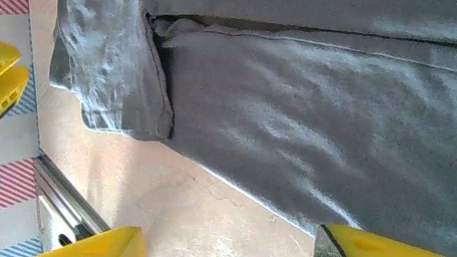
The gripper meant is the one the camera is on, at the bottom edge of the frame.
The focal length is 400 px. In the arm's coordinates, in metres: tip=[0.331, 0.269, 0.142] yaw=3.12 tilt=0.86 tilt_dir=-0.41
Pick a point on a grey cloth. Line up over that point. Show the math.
Grey cloth: pixel (401, 129)
Going straight down, the gripper lands at: (435, 141)
Error right in the image: about -0.015 m
Error up in the image: about 0.003 m
Image right, in the arm's axes = (cos(yaw), sin(yaw)) = (cos(3.12), sin(3.12)) = (-1.000, 0.022)
Image up, in the arm's axes = (-sin(yaw), cos(yaw)) = (-0.022, -1.000)
Move = error right * image right + error up * image up = -0.015 * (-1.000, 0.022) + 0.003 * (-0.022, -1.000) = (0.015, -0.003) m
New position = tip + move = (0.331, 0.269) + (0.015, -0.003) = (0.346, 0.266) m
Distance to move = sqrt(0.015^2 + (-0.003)^2) = 0.015 m
Lined up already (within 0.02 m)? 0.015 < 0.02, so yes
